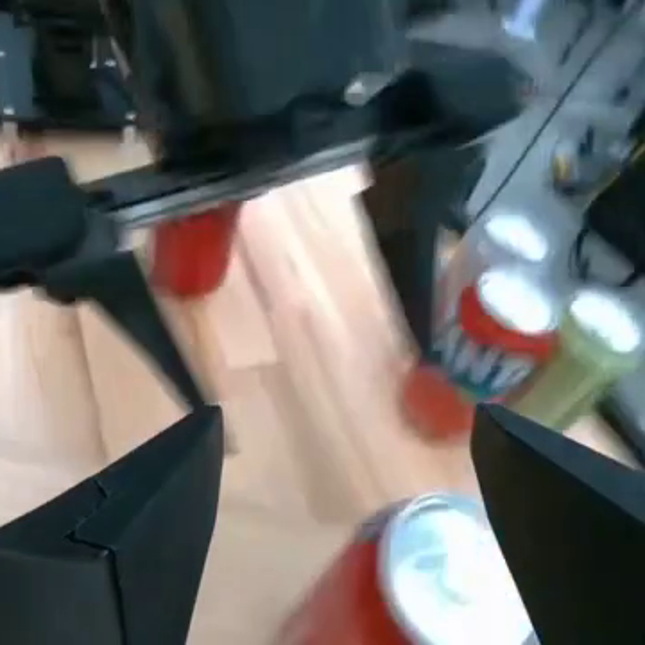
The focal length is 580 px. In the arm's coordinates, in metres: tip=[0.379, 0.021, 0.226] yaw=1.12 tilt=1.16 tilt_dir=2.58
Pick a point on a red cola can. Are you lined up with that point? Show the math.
Red cola can: at (493, 339)
Where the gripper would land if lowered vertically: below the picture
Offset right in the picture: about 0.139 m
Offset up in the picture: about 0.176 m
Picture right, in the arm's axes = (cos(yaw), sin(yaw)) = (cos(1.12), sin(1.12)) = (0.436, 0.900)
Picture up, in the arm's axes = (-sin(yaw), cos(yaw)) = (-0.900, 0.436)
Move = offset right * picture right + offset up * picture up = 0.139 * (0.436, 0.900) + 0.176 * (-0.900, 0.436) = (-0.098, 0.202) m
New position = tip + move = (0.379, 0.021) + (-0.098, 0.202) = (0.281, 0.223) m
Length of the move = sqrt((-0.098)^2 + 0.202^2) = 0.225 m
Lined up (within 0.02 m)? 0.225 >= 0.02, so no
